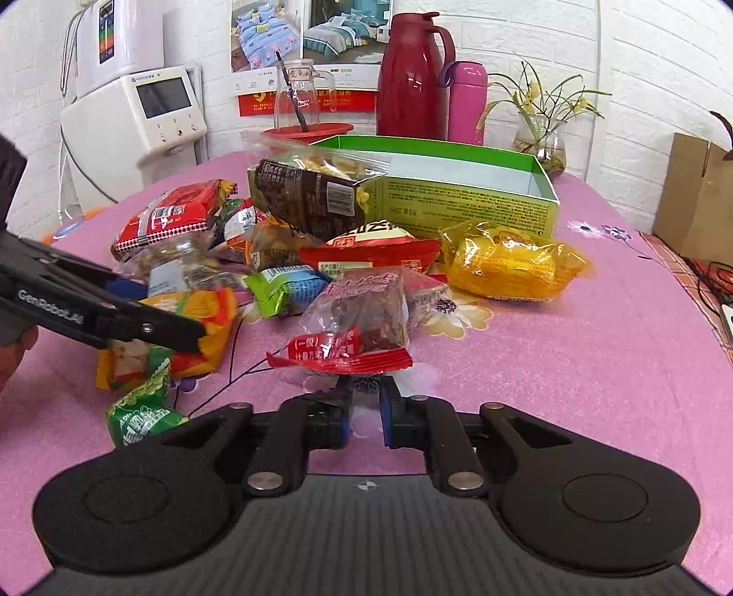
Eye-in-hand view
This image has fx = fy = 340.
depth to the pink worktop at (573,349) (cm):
19.2
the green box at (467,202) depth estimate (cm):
24.0
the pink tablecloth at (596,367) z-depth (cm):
17.6
